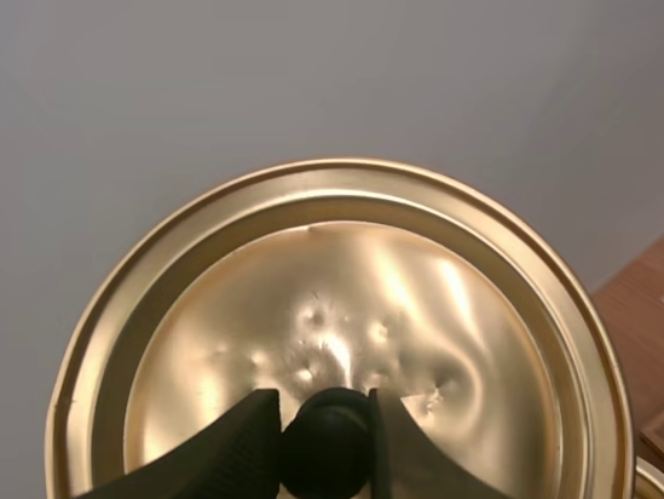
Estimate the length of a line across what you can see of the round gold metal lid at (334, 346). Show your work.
True size ≈ 16.0 cm
Edges: (84, 313), (623, 386)
Size in pixels = √((623 − 84)² + (386 − 313)²) = 544 px
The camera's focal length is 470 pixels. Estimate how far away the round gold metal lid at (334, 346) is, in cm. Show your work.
Distance from the camera = focal length × true size / size in pixels = 470 × 16.0 / 544 = 13.8 cm
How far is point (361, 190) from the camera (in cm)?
14.5
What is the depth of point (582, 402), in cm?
13.4
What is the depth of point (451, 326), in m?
0.14
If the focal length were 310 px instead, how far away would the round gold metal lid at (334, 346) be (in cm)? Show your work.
Distance from the camera = focal length × true size / size in pixels = 310 × 16.0 / 544 = 9.1 cm
